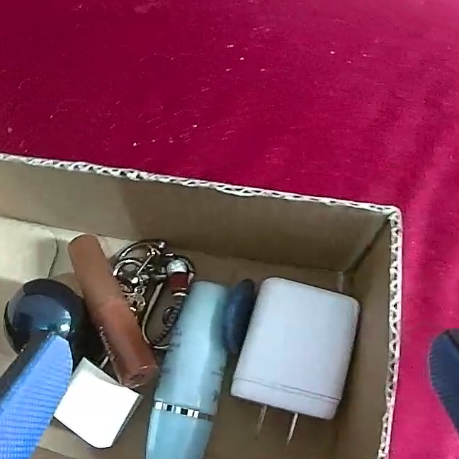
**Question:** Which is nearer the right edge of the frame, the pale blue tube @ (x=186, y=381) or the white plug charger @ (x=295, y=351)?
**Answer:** The white plug charger

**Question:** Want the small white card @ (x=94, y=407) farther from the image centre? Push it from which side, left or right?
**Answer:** Right

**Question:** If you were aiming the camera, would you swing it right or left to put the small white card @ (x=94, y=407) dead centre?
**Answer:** Left

